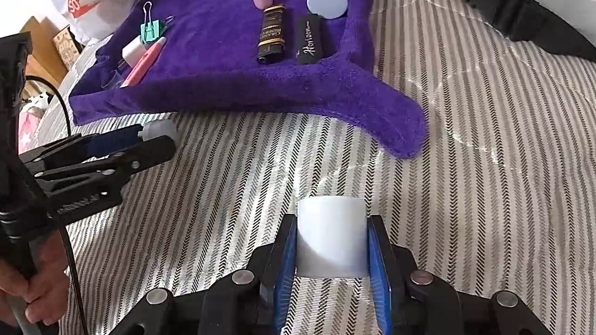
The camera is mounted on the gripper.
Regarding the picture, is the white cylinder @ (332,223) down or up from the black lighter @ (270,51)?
down
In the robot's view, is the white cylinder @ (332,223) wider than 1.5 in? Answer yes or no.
no
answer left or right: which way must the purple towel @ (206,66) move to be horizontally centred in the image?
right
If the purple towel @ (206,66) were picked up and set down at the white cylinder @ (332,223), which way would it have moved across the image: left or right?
right
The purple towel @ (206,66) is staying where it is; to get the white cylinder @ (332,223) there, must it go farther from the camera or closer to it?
farther
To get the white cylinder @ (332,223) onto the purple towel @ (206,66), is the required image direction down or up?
up
